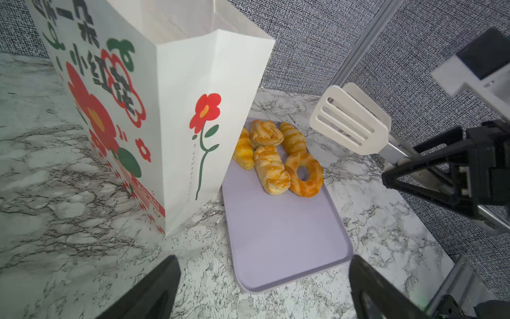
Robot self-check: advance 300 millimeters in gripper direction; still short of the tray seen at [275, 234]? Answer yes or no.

no

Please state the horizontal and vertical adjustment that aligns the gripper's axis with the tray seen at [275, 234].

It's 0.028 meters right and 0.182 meters down in the gripper's frame.

